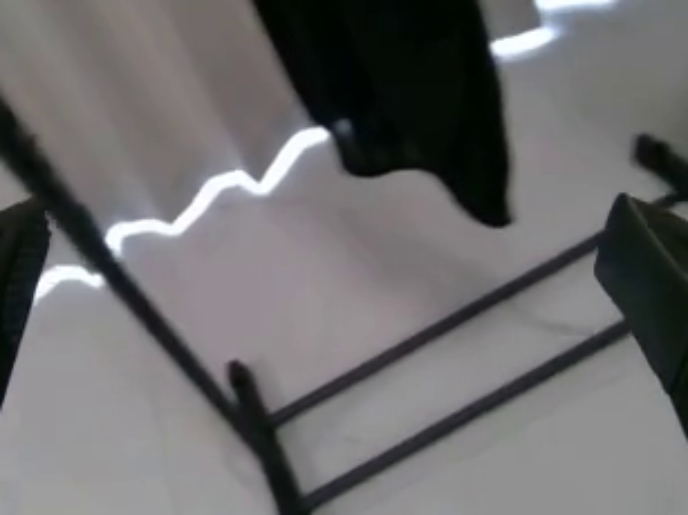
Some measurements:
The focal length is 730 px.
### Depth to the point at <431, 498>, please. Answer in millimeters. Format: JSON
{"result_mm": 904}

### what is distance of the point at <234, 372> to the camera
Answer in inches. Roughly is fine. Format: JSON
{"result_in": 42}

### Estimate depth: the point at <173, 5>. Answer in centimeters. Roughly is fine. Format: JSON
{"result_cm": 109}

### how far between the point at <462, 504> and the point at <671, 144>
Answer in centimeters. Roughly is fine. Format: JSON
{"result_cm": 64}

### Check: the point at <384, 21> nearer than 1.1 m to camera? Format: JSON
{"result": true}

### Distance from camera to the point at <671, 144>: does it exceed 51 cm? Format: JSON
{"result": true}

